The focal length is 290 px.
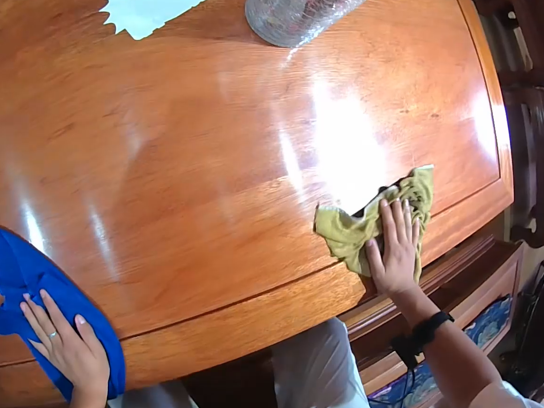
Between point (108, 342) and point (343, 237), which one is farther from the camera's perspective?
point (343, 237)

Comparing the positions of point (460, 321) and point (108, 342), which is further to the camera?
point (460, 321)

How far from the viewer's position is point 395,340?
0.42m

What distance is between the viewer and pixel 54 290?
298mm

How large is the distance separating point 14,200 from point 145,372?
1.047ft

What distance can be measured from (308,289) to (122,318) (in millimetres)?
279

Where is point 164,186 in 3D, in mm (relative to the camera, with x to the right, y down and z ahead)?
(-134, -22, 347)

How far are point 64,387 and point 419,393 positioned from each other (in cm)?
92.7

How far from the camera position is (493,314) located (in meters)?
0.77

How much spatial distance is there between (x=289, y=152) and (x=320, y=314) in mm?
261

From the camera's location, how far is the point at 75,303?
1.017ft

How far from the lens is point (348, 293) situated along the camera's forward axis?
0.47m

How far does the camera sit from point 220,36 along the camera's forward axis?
1.140ft

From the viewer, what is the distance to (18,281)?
0.913 ft

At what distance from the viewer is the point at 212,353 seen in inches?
15.55

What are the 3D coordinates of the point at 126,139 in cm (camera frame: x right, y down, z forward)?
(-18.0, -8.2, 32.6)

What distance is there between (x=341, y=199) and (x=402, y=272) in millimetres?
161

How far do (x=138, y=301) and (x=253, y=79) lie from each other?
0.34 m

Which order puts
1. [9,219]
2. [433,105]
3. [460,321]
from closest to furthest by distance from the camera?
[9,219], [433,105], [460,321]

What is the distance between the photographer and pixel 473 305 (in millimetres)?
724

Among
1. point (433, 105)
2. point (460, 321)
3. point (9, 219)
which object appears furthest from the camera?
point (460, 321)

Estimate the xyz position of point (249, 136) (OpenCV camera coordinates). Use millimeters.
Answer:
(-30, -89, 379)
